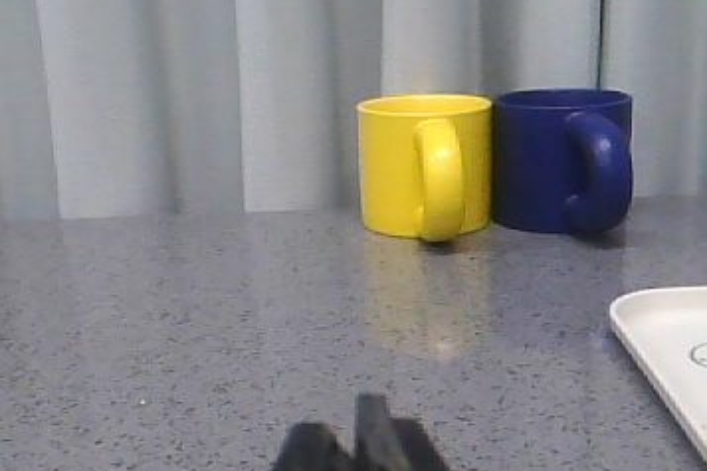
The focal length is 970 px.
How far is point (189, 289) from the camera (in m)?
0.546
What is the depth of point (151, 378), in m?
0.429
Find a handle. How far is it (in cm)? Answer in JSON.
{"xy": [434, 135], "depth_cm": 59.1}
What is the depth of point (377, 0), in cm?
68.5
